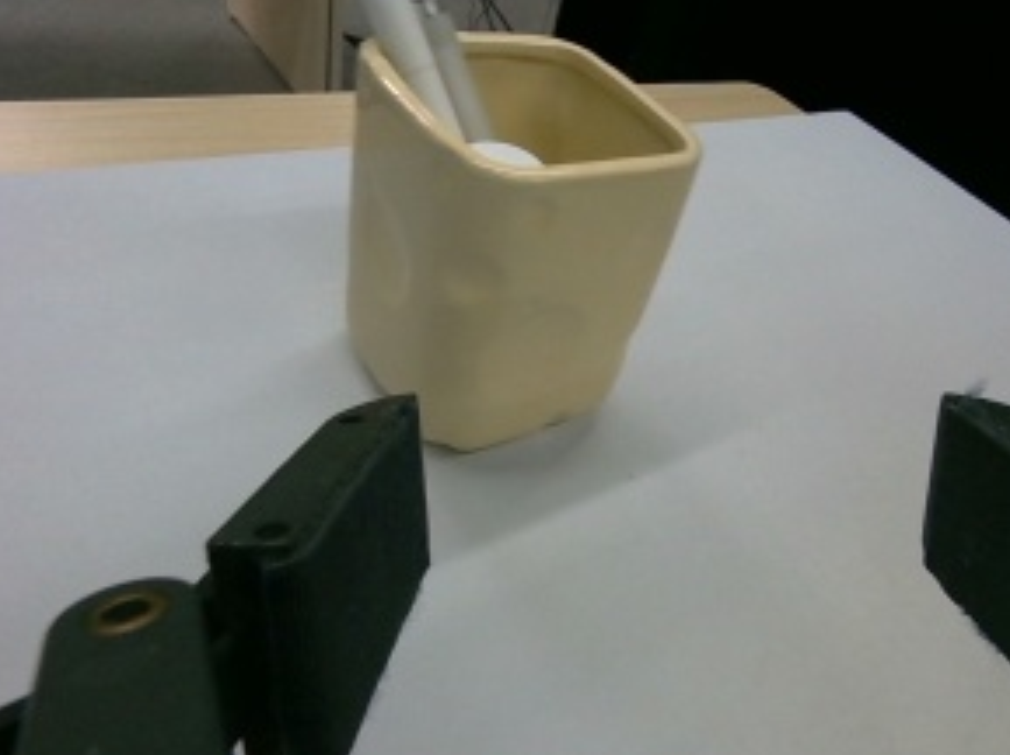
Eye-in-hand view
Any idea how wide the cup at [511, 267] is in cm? 10 cm
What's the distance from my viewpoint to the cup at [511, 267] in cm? 20 cm
